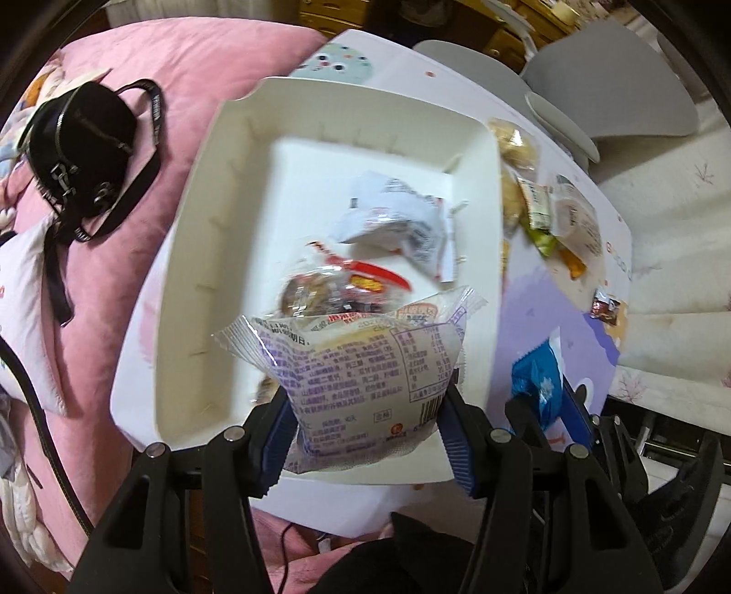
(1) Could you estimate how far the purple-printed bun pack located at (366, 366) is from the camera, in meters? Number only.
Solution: 0.090
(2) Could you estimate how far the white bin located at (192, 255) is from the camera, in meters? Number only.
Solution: 0.188
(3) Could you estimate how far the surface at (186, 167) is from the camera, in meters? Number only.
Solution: 0.367
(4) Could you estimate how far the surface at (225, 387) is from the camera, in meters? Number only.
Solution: 0.238
